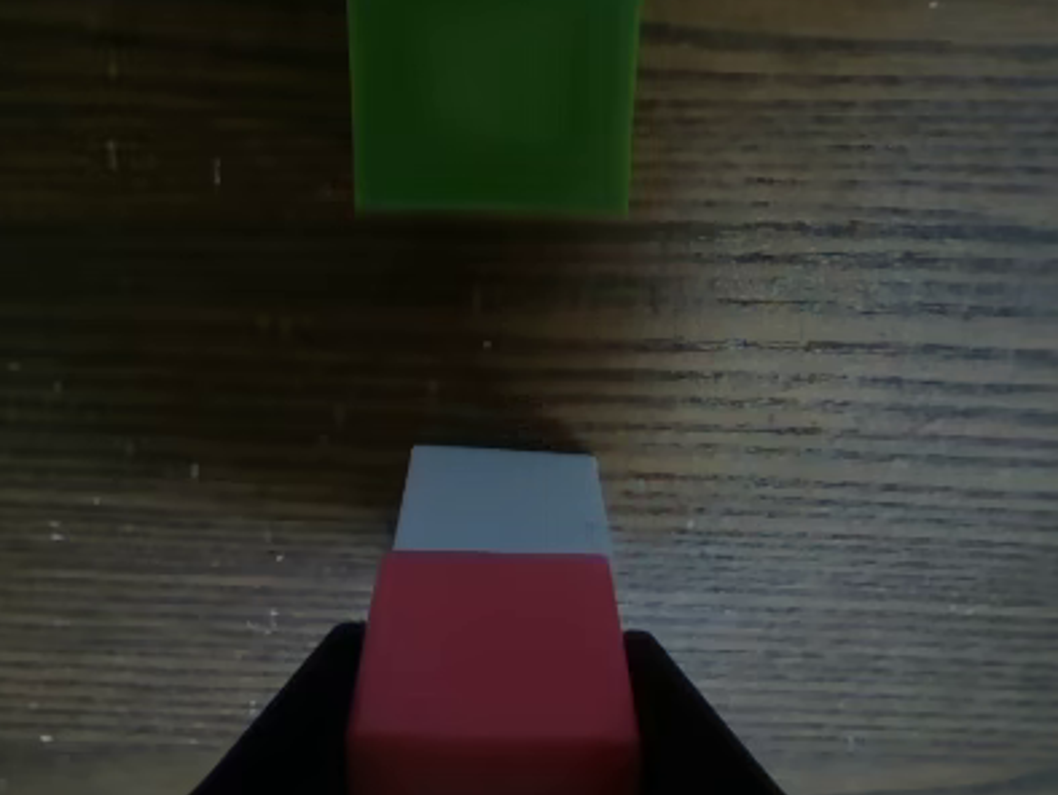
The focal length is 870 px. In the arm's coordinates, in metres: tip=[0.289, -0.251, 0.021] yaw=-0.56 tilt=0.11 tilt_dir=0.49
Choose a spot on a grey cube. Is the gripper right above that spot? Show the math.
Grey cube: at (500, 500)
Where the gripper would land: (484, 529)
Error right in the image ≈ 0.001 m
Error up in the image ≈ 0.013 m
Image right, in the arm's axes = (cos(yaw), sin(yaw)) = (cos(-0.56), sin(-0.56)) = (0.847, -0.531)
Image up, in the arm's axes = (-sin(yaw), cos(yaw)) = (0.531, 0.847)
Move = error right × image right + error up × image up = 0.001 × (0.847, -0.531) + 0.013 × (0.531, 0.847) = (0.008, 0.010) m
Goal = tip + move = (0.289, -0.251) + (0.008, 0.010) = (0.297, -0.241) m
Distance to move = √(0.008² + 0.010²) = 0.013 m
Lined up (within 0.02 m)? 0.013 < 0.02, so yes
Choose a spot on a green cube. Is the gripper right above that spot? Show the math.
Green cube: at (495, 60)
Where the gripper would land: (484, 529)
Error right in the image ≈ 0.001 m
Error up in the image ≈ 0.066 m
Image right, in the arm's axes = (cos(yaw), sin(yaw)) = (cos(-0.56), sin(-0.56)) = (0.847, -0.531)
Image up, in the arm's axes = (-sin(yaw), cos(yaw)) = (0.531, 0.847)
Move = error right × image right + error up × image up = 0.001 × (0.847, -0.531) + 0.066 × (0.531, 0.847) = (0.036, 0.055) m
Goal = tip + move = (0.289, -0.251) + (0.036, 0.055) = (0.325, -0.196) m
Distance to move = √(0.036² + 0.055²) = 0.066 m
Lined up (within 0.02 m)? 0.066 ≥ 0.02, so no
